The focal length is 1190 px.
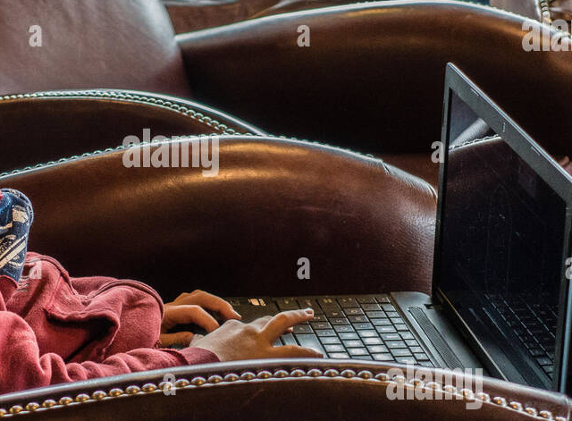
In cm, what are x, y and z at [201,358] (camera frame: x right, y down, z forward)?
(-7, 13, 102)

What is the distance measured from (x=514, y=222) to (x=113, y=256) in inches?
16.8

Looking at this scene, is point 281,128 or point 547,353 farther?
point 281,128

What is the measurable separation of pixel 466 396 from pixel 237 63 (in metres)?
1.04

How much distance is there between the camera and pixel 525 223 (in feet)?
3.64

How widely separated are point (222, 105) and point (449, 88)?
1.86ft

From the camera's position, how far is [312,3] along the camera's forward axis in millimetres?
2092

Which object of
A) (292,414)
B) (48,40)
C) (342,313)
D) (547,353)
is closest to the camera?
(292,414)

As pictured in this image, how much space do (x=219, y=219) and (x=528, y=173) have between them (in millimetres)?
348

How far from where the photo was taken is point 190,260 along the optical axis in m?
1.29

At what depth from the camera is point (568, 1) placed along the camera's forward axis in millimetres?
1941

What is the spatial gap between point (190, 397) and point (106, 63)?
95 centimetres

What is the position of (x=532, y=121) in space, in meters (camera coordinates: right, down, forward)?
(0.34, -0.12, 1.67)

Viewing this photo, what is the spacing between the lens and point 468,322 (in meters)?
1.22

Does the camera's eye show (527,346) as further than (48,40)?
No

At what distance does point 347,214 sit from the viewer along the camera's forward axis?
1317mm

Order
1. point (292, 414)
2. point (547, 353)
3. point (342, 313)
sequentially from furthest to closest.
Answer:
point (342, 313) > point (547, 353) > point (292, 414)

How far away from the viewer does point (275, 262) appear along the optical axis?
4.29 ft

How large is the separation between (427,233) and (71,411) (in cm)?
66

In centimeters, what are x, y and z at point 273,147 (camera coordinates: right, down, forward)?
(-1, -7, 133)

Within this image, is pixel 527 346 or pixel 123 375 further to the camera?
pixel 527 346

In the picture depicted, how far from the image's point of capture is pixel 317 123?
1.80 m

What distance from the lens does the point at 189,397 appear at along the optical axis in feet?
2.60
